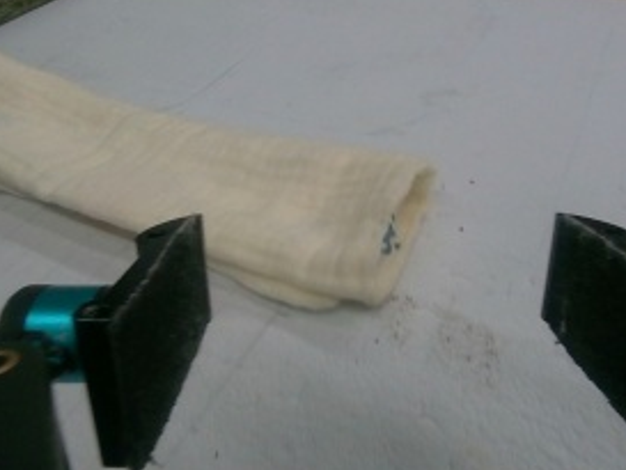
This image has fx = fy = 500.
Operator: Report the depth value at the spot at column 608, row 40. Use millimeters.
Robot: about 286 mm
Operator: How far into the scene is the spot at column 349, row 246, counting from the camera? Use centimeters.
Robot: about 17.4 cm
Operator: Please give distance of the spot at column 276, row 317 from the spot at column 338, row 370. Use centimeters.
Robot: about 3.1 cm
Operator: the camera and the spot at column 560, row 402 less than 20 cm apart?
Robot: yes
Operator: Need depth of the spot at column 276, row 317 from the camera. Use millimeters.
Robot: about 180 mm
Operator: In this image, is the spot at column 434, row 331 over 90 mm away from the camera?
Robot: yes
